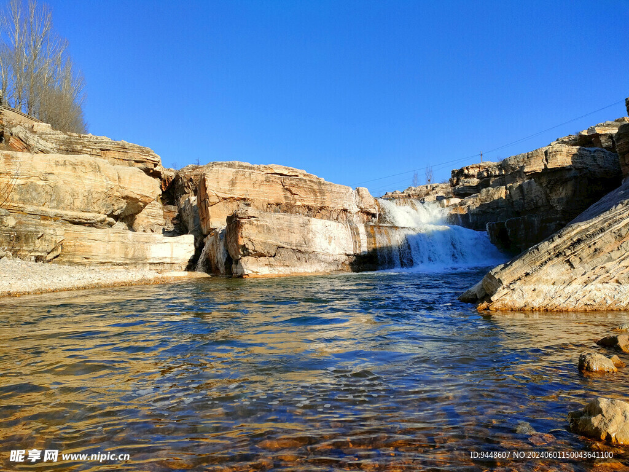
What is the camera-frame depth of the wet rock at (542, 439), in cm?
186.9
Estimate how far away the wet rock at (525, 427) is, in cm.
197.7
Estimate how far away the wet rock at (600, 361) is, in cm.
279.5
